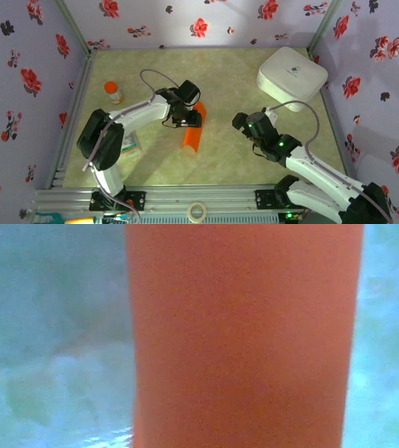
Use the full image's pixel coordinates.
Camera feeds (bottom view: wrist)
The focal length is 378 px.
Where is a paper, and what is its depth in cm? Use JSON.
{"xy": [245, 324], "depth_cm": 5.4}
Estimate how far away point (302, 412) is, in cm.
5.9
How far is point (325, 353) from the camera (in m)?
0.058
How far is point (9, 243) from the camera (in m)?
0.120
